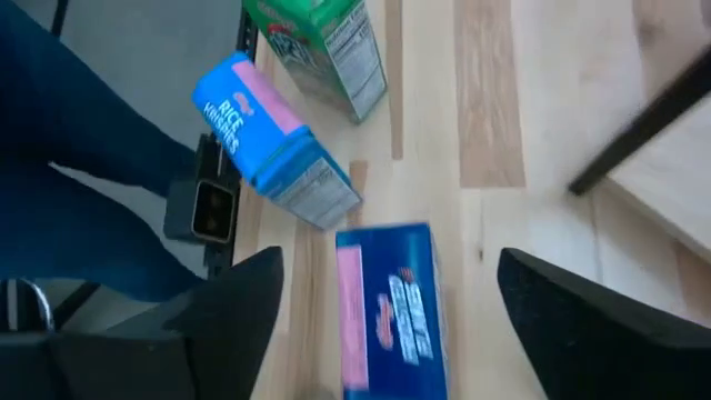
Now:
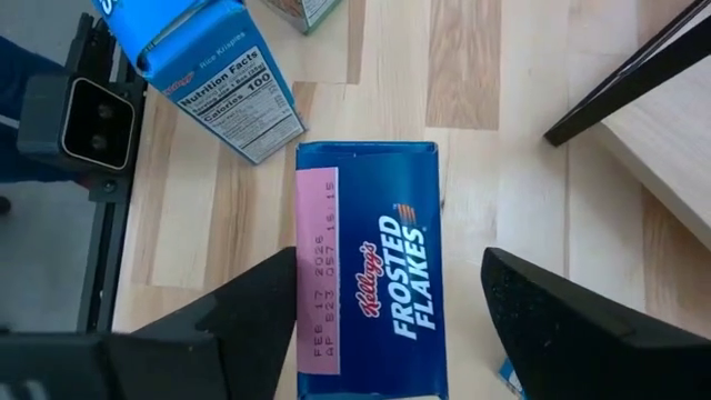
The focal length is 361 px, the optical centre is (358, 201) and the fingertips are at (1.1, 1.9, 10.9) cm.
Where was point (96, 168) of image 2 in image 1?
[210, 243]
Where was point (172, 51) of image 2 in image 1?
[271, 173]
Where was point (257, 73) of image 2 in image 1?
[323, 172]
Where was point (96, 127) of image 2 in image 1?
[210, 213]
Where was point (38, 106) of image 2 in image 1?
[177, 203]
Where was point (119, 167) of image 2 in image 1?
[225, 241]
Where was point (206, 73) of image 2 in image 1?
[290, 180]
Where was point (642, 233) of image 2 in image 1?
[678, 273]
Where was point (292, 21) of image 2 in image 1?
[345, 115]
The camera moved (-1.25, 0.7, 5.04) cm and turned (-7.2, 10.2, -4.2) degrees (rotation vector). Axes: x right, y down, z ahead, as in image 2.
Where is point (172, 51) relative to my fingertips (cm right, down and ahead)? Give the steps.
Match in image 1: (271, 173)
Lens distortion: small
Without the rotation = (271, 173) rotated by (7.2, -10.2, 4.2) degrees = (201, 114)
Disparity in y = 114 - 51 = 63 px
Pixels from centre = 114 - 201 = -87 px
Depth = (focal length × move down - pixels from centre × move ahead) / disparity = (361 × 0.7 - (-87) × 5.04) / 63 = (252.7 - (-438.48)) / 63 = 691.18 / 63 = 11.0 cm
Right of the camera = (x - centre x) × depth / focal length = (172 - 358) × 11.0 / 361 = -5.7 cm
Down from the camera = (y - centre y) × depth / focal length = (51 - 201) × 11.0 / 361 = -4.6 cm
From the fingertips = (right, down, depth) - fingertips = (-5.7, -4.6, 11.0) - (1.1, 1.9, 10.9) = (-6.8, -6.5, 0.1) cm
Between the fingers? no
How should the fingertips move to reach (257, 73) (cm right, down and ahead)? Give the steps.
Match in image 1: (323, 172)
Lens distortion: small
Without the rotation = (323, 172) rotated by (7.2, -10.2, 4.2) degrees = (259, 119)
Disparity in y = 119 - 73 = 46 px
Pixels from centre = 119 - 201 = -82 px
Depth = (focal length × move down - pixels from centre × move ahead) / disparity = (361 × 0.7 - (-82) × 5.04) / 46 = (252.7 - (-413.28)) / 46 = 665.98 / 46 = 14.5 cm
Right of the camera = (x - centre x) × depth / focal length = (257 - 358) × 14.5 / 361 = -4.1 cm
Down from the camera = (y - centre y) × depth / focal length = (73 - 201) × 14.5 / 361 = -5.1 cm
From the fingertips = (right, down, depth) - fingertips = (-4.1, -5.1, 14.5) - (1.1, 1.9, 10.9) = (-5.2, -7.0, 3.6) cm
Between the fingers? no
